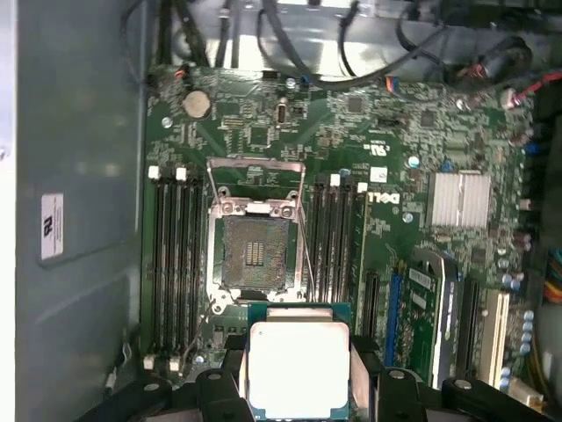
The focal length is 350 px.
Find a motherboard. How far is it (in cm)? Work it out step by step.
Location: (291, 191)
Endpoints: (143, 222), (525, 234)
Size in pixels = √((525 − 143)² + (234 − 222)²) = 382 px
Real size ≈ 30.7 cm
Depth = focal length × real size ÷ size in pixels = 350 × 30.7 ÷ 382 = 28.1 cm
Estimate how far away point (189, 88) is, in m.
0.272
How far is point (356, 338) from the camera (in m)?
0.140
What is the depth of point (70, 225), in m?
0.184
